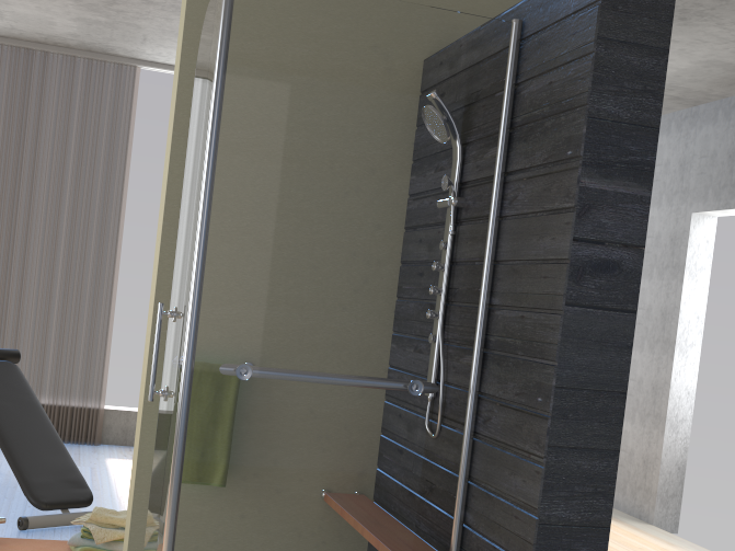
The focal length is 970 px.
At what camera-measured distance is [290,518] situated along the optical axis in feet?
8.61

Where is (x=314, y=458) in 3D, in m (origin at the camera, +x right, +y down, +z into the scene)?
(-0.14, 0.50, 2.64)

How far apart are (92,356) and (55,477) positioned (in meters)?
2.22

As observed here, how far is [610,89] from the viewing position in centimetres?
243

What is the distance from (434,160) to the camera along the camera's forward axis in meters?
2.74

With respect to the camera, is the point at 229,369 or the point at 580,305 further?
the point at 229,369

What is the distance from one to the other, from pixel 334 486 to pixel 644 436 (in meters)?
4.45

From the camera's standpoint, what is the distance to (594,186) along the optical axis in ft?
7.94

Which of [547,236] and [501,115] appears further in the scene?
[501,115]

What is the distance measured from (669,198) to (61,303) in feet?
14.0

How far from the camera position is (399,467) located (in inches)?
107

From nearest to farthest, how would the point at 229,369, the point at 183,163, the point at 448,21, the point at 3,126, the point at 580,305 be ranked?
1. the point at 580,305
2. the point at 229,369
3. the point at 448,21
4. the point at 183,163
5. the point at 3,126

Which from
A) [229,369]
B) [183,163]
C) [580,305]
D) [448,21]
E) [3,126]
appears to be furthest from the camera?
[3,126]

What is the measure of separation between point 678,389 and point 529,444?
14.1 feet

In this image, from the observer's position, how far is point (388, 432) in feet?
8.88

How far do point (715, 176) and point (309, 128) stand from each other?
4.33 metres

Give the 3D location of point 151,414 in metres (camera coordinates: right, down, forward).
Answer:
(-0.76, 0.49, 3.34)

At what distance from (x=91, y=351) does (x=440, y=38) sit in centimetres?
478

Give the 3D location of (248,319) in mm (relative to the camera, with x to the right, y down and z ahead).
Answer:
(-320, 117, 2589)

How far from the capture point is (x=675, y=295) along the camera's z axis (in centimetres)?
651

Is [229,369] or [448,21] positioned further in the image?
[448,21]

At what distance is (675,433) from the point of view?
6.44 m

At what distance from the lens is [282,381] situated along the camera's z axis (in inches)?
103
